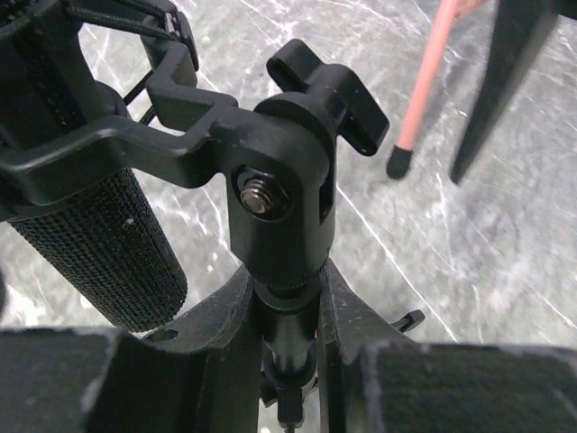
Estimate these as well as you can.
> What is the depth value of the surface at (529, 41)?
about 11.0 cm
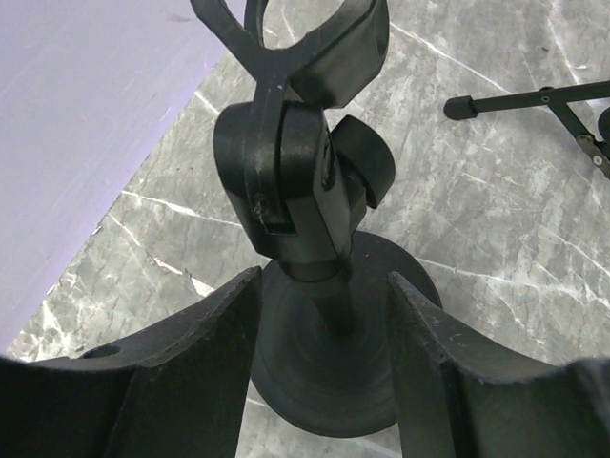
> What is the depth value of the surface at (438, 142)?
about 27.6 cm
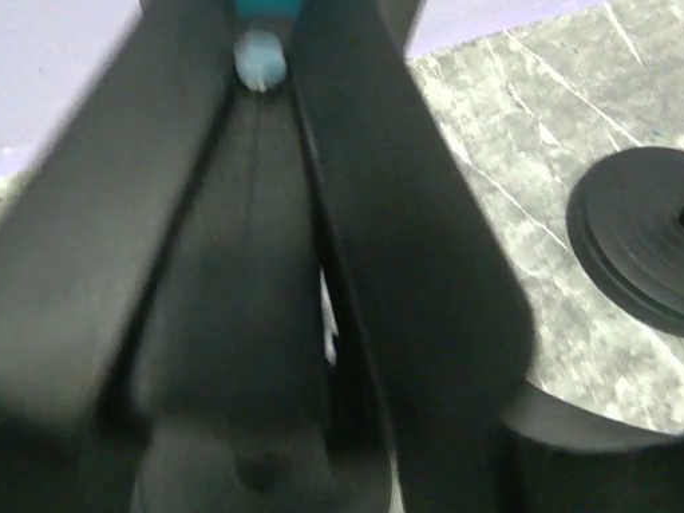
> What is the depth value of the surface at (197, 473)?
about 22.0 cm
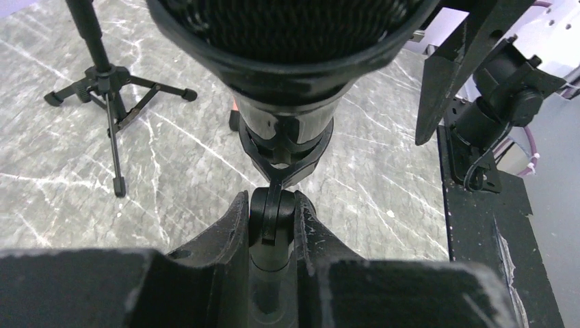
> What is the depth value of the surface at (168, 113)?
about 39.8 cm
